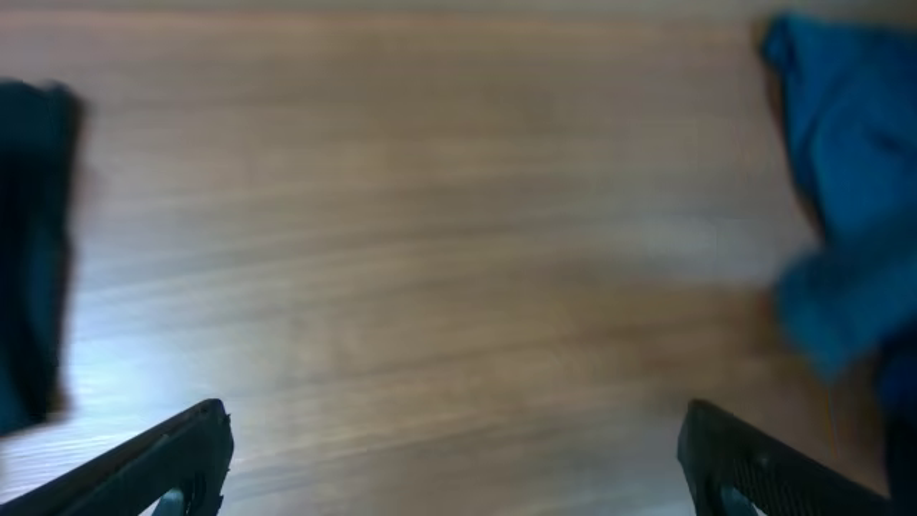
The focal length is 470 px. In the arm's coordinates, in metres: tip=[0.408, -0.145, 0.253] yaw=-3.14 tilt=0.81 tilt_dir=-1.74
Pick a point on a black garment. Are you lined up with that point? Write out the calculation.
Black garment: pixel (36, 109)
Going straight down, the gripper lands at: (390, 420)
Error right in the picture ≈ -0.272 m
Error up in the picture ≈ 0.211 m
Picture right, in the arm's axes = (cos(yaw), sin(yaw)) = (cos(-3.14), sin(-3.14)) = (-1.000, -0.002)
Picture up, in the arm's axes = (-sin(yaw), cos(yaw)) = (0.002, -1.000)
Move = error right × picture right + error up × picture up = -0.272 × (-1.000, -0.002) + 0.211 × (0.002, -1.000) = (0.272, -0.210) m
Goal = tip + move = (0.408, -0.145) + (0.272, -0.210) = (0.680, -0.355) m
Length of the move = √(0.272² + (-0.210)²) = 0.344 m
Lined up (within 0.02 m)? 0.344 ≥ 0.02, so no
